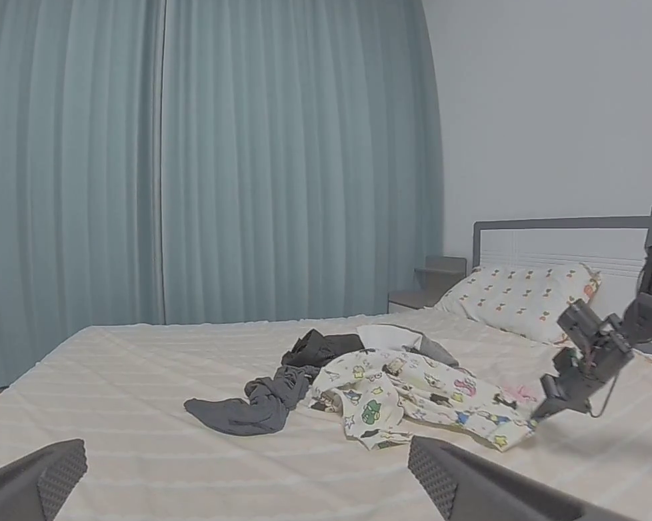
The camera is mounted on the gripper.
distance from camera to the spot at pixel column 26, row 332:
4.3ft.
farthest of the spot at pixel column 68, row 309 and the spot at pixel column 503, row 75:
The spot at pixel column 503, row 75.
the spot at pixel column 251, row 195 camera depth:
5.7ft.
camera depth of the spot at pixel column 430, row 238:
7.3ft.
estimated depth of the spot at pixel column 27, row 348:
4.3ft.
range the spot at pixel column 503, row 75 to the spot at pixel column 27, row 348:
9.3ft.
